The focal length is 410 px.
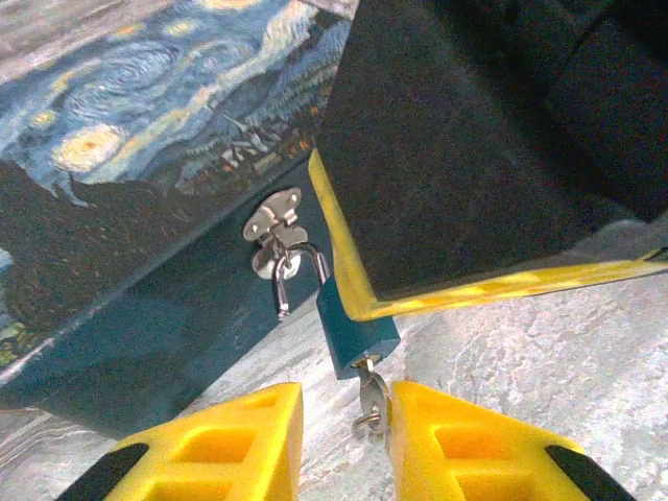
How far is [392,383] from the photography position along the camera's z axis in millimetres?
86

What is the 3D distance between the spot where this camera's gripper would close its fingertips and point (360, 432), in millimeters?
60

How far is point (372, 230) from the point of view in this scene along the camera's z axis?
0.215ft

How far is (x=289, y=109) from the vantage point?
0.14m

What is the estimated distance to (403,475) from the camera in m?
0.07

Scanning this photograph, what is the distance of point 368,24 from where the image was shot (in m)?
0.06

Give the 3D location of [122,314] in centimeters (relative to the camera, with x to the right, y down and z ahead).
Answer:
(-5.6, 1.6, 10.5)

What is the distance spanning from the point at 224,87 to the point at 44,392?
0.11m

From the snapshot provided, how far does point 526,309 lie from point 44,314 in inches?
6.45

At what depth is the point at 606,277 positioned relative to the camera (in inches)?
2.54

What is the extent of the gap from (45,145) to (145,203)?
5.3 cm

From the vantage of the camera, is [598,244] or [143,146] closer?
[598,244]

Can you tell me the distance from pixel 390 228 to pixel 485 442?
0.04 m

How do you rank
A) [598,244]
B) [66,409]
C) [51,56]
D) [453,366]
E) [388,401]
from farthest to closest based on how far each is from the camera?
1. [51,56]
2. [453,366]
3. [66,409]
4. [388,401]
5. [598,244]

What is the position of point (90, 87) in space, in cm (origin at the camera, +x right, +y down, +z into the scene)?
(-9.6, -6.3, 15.5)

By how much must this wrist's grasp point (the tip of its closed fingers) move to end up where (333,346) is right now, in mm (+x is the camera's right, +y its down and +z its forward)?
(-3, -10, 15)

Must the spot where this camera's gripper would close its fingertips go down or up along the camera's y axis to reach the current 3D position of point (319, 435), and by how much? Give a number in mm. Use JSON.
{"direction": "down", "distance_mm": 31}

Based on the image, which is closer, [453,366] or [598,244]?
[598,244]

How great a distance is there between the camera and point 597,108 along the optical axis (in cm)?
4.1

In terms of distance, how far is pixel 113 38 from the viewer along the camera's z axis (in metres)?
0.18

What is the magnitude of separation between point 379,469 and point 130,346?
0.295 ft

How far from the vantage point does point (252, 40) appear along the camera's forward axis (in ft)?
0.54

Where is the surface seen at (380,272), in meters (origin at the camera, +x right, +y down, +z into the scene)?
(0.006, 0.003, 0.064)

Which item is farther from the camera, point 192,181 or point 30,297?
point 192,181

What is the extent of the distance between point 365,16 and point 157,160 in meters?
0.09

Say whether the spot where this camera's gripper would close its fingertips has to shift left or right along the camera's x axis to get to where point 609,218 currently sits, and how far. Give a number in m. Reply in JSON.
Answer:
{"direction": "right", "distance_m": 0.025}

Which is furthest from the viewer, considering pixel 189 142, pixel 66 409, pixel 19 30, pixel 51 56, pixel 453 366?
pixel 19 30
